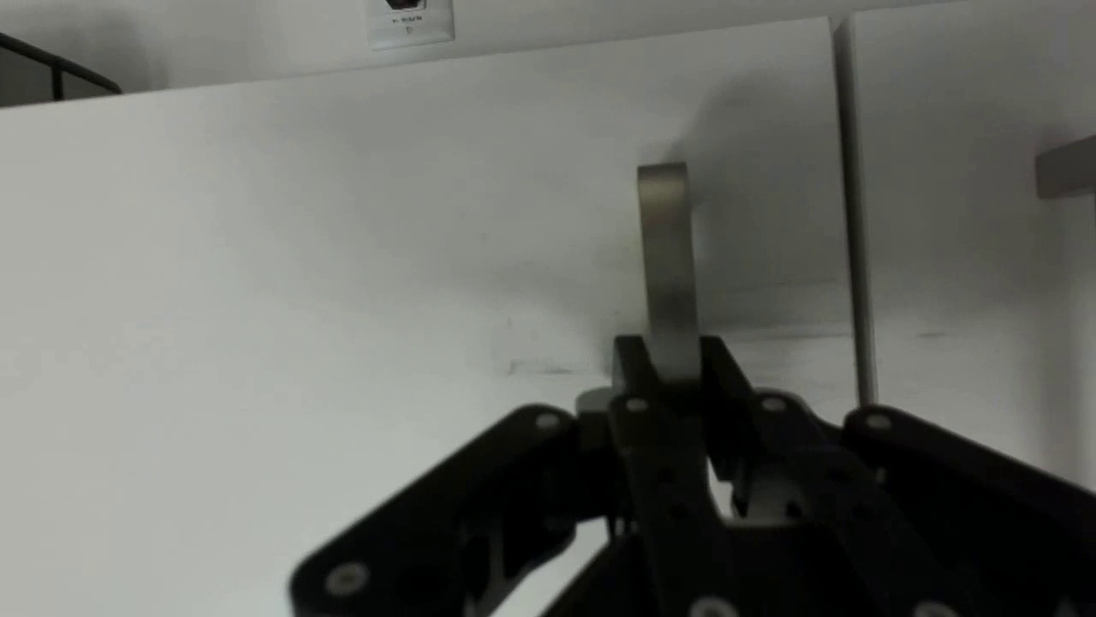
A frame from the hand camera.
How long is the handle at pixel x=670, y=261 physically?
5.1 centimeters

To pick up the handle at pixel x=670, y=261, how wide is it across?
1.2 centimeters

